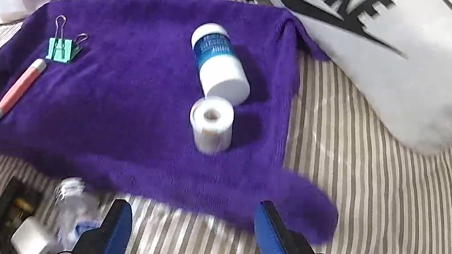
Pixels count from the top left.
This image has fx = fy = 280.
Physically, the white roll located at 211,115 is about 0.041 m in length.
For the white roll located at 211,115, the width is 0.027 m.
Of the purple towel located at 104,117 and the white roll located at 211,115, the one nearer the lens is the white roll.
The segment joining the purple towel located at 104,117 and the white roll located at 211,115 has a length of 0.100 m.
